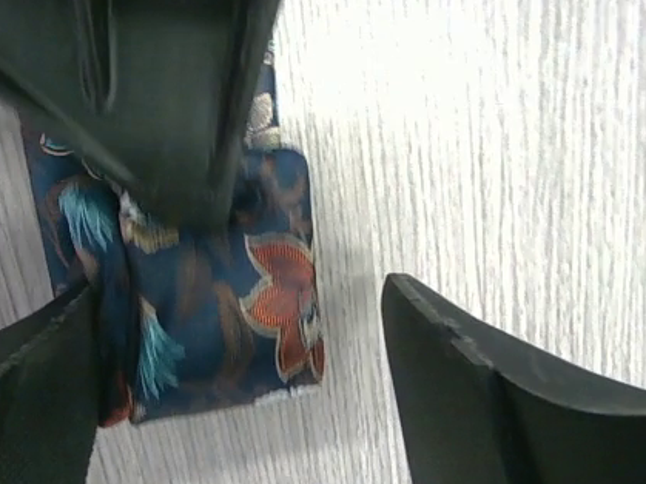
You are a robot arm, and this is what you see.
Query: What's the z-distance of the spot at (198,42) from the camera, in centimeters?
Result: 7.9
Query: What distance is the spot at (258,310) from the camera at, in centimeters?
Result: 12.8
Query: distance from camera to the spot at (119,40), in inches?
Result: 3.0
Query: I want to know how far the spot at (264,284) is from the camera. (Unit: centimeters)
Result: 12.8
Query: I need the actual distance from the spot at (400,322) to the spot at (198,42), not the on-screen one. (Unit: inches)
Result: 3.2
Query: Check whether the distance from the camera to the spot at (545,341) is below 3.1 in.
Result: No.
